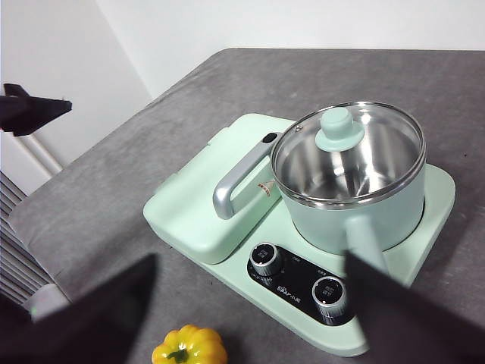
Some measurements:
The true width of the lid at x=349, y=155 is 104 mm.
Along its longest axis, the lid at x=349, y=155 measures 149 mm.
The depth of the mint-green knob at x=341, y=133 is 332 mm.
